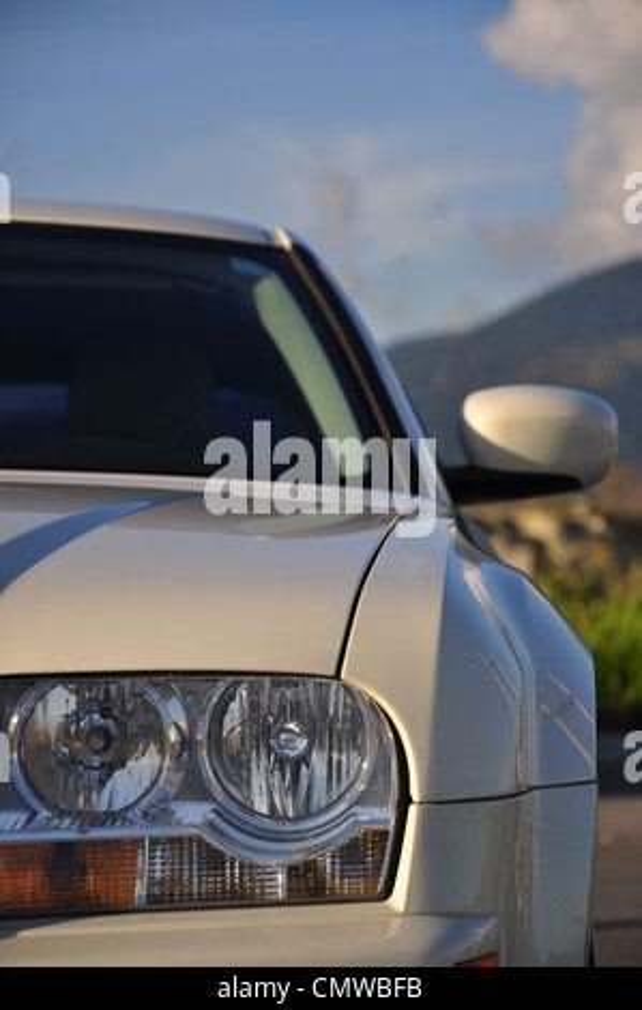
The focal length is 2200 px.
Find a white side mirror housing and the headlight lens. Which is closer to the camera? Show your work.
White side mirror housing: pixel (540, 433), depth ≈ 309.6 cm
Headlight lens: pixel (93, 746), depth ≈ 211.5 cm
Depths: 211.5 < 309.6
Closer to the camera: headlight lens
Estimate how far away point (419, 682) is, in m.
2.116
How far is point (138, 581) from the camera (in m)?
2.166
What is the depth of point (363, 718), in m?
2.120
